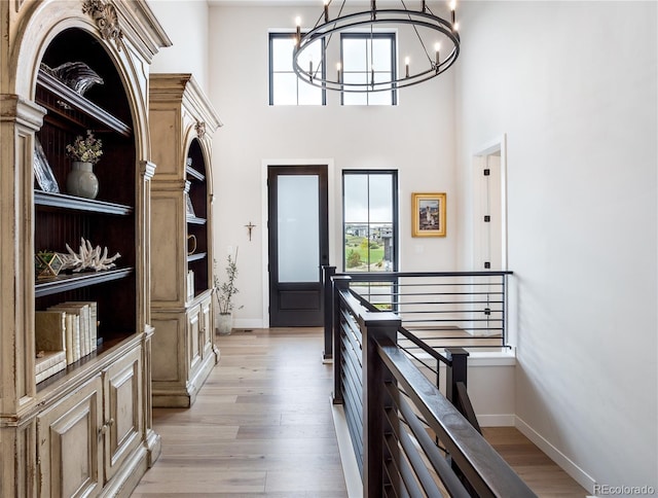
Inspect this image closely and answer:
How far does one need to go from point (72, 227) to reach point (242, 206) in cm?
364

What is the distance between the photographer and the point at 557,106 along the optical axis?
11.1ft

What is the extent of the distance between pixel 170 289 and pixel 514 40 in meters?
4.05

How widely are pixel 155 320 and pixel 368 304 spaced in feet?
5.55

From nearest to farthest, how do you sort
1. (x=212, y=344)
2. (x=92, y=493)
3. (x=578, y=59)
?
(x=92, y=493), (x=578, y=59), (x=212, y=344)

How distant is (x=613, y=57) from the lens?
2.75m

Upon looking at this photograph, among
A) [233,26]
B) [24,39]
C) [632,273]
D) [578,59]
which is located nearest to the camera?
[24,39]

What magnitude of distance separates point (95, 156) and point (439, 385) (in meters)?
3.20

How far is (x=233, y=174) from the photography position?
585 centimetres

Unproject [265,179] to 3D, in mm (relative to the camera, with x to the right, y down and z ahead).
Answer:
(-904, -993, 5855)

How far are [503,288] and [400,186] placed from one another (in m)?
2.32

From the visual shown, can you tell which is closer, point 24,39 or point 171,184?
point 24,39

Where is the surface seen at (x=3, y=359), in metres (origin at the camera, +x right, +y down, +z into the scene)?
(-1.02, 0.35, 1.28)

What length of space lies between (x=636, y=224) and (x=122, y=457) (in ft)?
10.6

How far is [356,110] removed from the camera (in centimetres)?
591

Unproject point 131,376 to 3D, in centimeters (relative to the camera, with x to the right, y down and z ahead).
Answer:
(-106, 68, 219)

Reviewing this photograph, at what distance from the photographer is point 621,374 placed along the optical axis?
2.67m

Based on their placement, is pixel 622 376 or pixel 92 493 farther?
pixel 622 376

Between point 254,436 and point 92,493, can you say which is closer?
point 92,493

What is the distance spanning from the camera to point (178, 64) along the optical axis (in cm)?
442

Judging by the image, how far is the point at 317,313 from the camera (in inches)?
235

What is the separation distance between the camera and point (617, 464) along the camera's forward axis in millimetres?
2695

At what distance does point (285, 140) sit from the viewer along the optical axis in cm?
588
